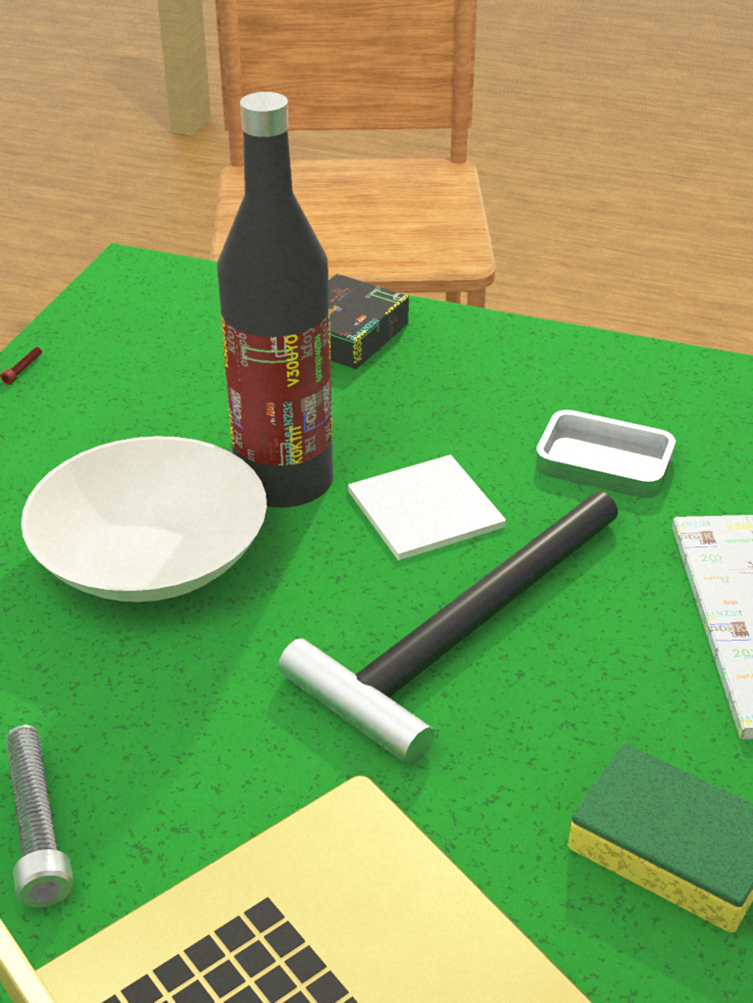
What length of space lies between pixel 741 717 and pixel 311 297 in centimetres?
39.1

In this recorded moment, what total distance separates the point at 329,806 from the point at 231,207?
1621 millimetres

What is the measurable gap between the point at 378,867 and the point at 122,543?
1.116ft

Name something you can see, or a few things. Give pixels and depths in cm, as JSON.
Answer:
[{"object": "bottle", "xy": [276, 320], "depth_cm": 93.5}, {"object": "bolt", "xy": [20, 366], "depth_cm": 116.9}]

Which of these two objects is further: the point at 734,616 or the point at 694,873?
the point at 734,616

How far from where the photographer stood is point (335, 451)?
1.092 m

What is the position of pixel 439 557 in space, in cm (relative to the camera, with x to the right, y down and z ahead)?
(4.5, 4.0, 99.3)

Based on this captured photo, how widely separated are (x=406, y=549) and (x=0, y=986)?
406 millimetres

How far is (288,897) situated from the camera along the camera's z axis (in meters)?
0.757

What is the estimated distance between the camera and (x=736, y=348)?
2786mm

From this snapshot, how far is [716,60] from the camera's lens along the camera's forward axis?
3960mm

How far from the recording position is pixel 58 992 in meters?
0.713

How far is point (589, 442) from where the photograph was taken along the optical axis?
1.096 m

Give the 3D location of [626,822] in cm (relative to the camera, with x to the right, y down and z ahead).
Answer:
(13.9, 17.9, 77.4)

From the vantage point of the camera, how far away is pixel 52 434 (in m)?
1.109

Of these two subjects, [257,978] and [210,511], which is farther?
[210,511]

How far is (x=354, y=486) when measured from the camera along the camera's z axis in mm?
1046
